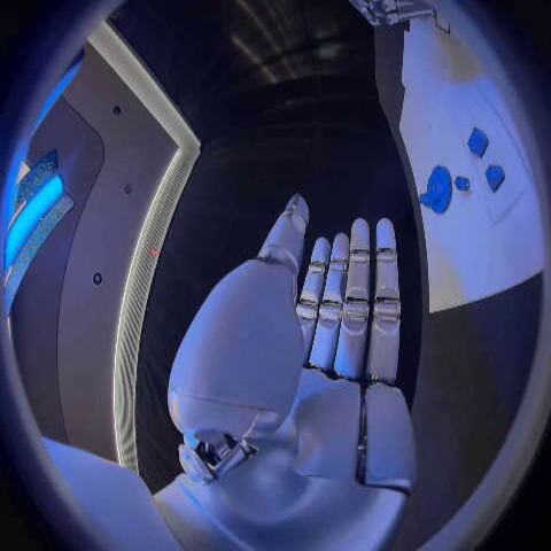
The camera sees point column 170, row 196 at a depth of 1253 millimetres.
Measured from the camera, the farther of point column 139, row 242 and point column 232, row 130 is point column 232, row 130.
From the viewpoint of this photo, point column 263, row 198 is 859 millimetres away.
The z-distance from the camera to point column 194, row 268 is 928 millimetres.
